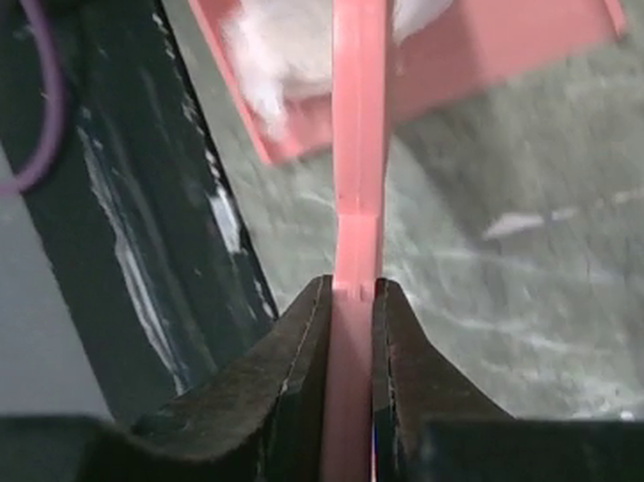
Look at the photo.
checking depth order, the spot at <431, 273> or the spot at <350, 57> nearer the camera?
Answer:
the spot at <350, 57>
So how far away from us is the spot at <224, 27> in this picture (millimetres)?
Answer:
approx. 267mm
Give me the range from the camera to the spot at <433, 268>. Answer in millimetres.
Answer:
approx. 280mm
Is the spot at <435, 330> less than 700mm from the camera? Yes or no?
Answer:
yes
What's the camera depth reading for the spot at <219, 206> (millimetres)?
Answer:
approx. 319mm
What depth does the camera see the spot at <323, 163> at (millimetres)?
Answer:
approx. 291mm
